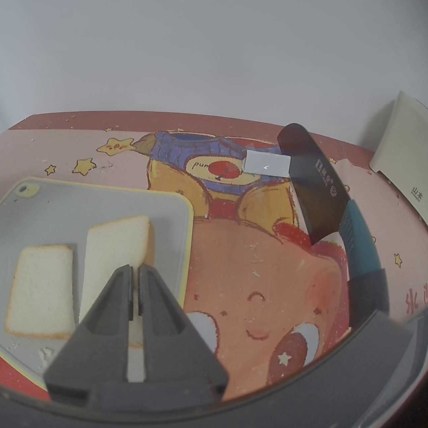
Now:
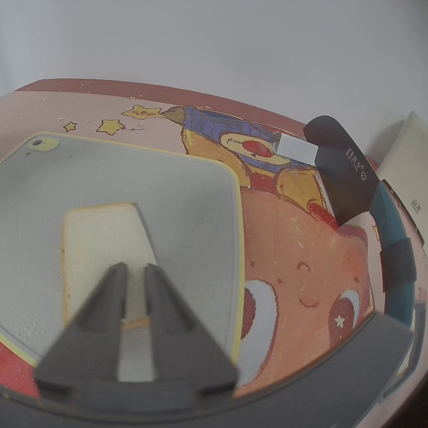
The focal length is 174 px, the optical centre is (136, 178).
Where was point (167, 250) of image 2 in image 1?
hidden
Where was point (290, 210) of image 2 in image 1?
[250, 236]
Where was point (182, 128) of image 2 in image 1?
[149, 159]
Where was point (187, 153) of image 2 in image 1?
[149, 187]
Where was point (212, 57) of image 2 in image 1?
[180, 76]
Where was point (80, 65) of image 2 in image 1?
[63, 99]
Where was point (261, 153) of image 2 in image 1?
[227, 174]
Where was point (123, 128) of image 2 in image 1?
[95, 167]
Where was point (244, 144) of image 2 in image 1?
[210, 166]
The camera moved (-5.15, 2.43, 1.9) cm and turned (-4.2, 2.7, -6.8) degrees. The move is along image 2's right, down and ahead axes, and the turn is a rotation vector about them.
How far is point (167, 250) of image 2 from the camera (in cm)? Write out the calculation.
Same point in image 1: hidden, so can't triangulate
Estimated depth: about 10.8 cm
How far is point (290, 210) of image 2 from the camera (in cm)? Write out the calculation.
Same point in image 1: (250, 236)
Lens distortion: too large to triangulate
Estimated depth: about 12.8 cm
